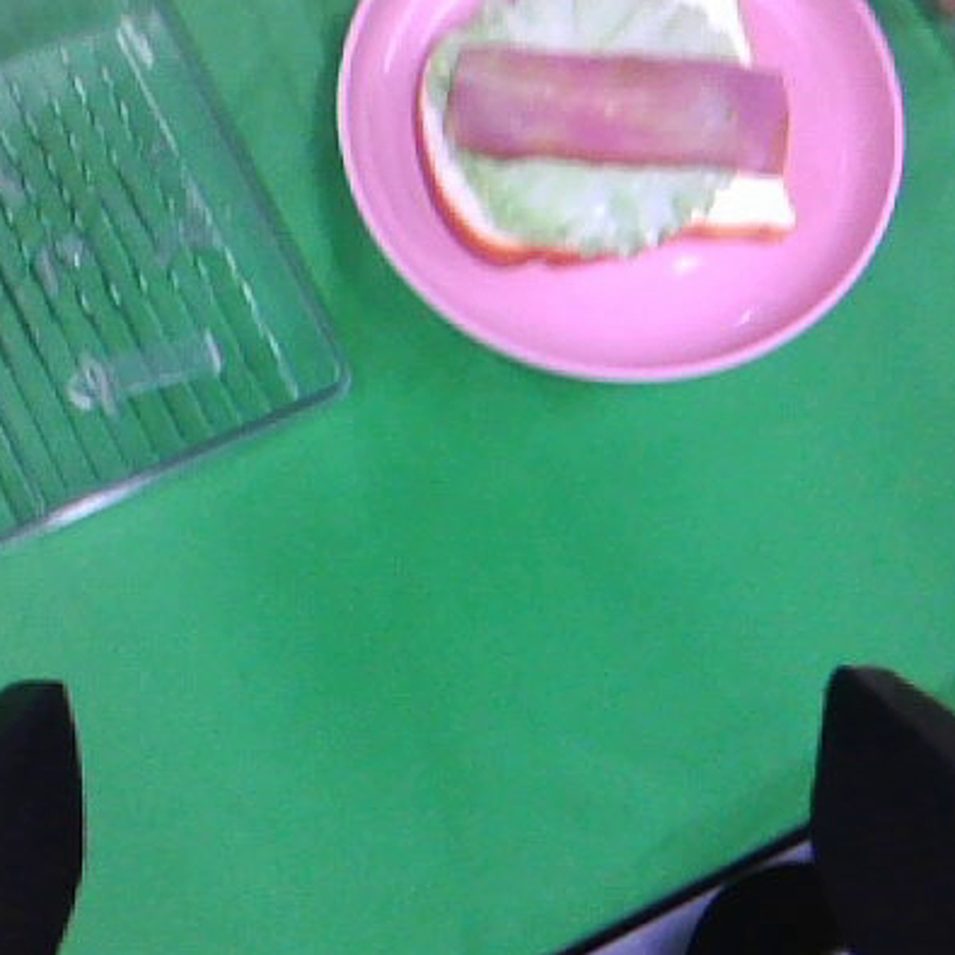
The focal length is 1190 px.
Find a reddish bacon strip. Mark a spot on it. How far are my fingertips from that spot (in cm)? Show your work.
Where the fingertips would meet: at (443, 758), depth ~ 12.1 cm
Reddish bacon strip: at (598, 110), depth ~ 43.8 cm
Ahead = object depth - fingertip depth = 43.8 - 12.1 = 31.7 cm
Right of the fingertips ~ 5.6 cm
Down from the fingertips ~ -15.5 cm
Straight-line distance = sqrt(ahead**2 + right**2 + down**2) = sqrt(31.7**2 + 5.6**2 + (-15.5)**2) = 35.7 cm
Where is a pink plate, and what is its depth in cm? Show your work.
Position in the image: (695, 305)
Edges: (344, 149), (900, 149)
Size in the image = 900 - 344 = 556 px
Real size ~ 20.7 cm
Depth = focal length * real size / size in the image = 1190 * 20.7 / 556 = 44.3 cm
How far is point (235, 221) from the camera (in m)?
0.448
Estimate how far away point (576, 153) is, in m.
0.437
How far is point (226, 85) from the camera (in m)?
0.458
